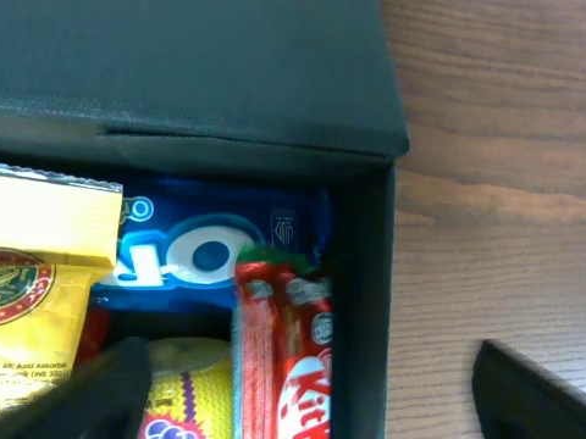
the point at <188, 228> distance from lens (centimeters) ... 13.5
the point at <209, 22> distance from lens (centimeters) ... 11.2
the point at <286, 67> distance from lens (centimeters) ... 11.0
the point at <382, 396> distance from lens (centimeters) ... 11.3
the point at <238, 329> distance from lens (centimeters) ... 12.7
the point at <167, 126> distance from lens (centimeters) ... 9.6
